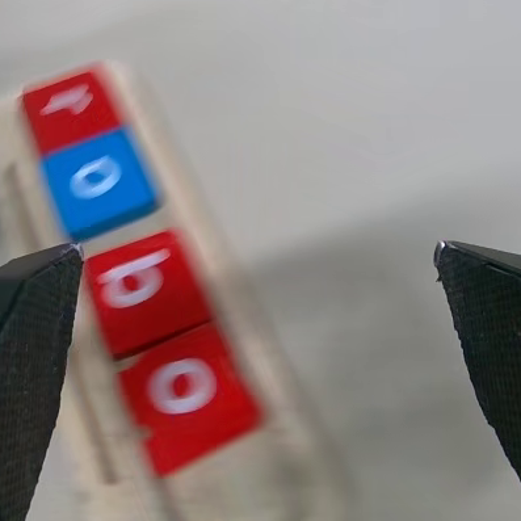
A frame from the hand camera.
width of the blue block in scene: 3 cm
